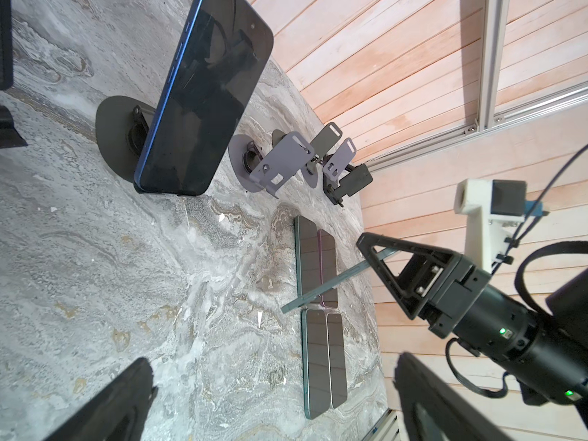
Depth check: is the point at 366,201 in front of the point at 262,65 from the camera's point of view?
No
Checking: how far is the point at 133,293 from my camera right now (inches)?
7.5
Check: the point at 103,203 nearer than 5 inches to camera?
No
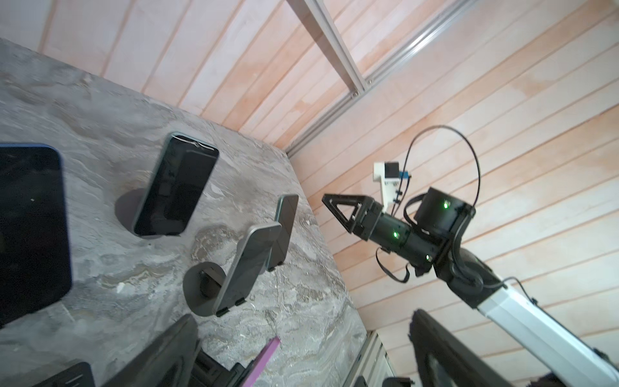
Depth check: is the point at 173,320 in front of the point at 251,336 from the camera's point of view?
Yes
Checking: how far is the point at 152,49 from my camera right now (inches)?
16.1
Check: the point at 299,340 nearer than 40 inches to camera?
Yes
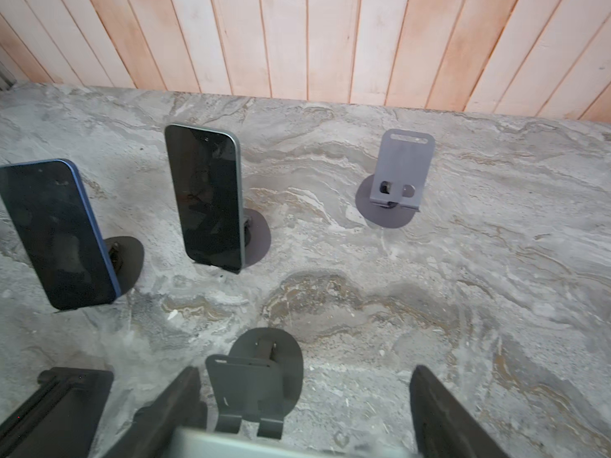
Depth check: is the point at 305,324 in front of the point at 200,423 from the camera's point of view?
No
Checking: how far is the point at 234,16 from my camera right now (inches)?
16.7
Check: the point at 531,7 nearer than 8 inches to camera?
No
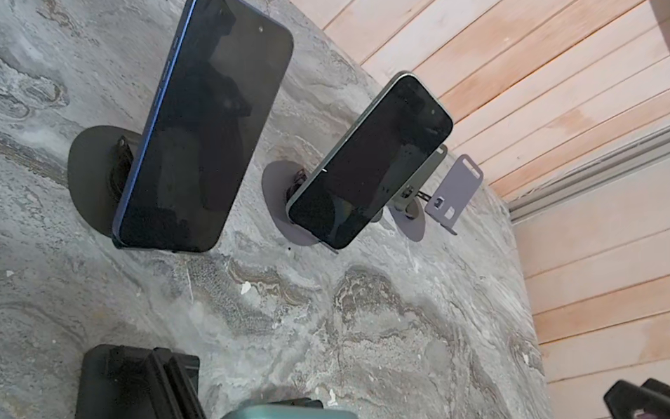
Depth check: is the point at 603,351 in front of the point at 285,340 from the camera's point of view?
No
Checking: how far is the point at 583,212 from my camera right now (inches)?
33.5
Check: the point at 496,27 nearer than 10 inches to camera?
No
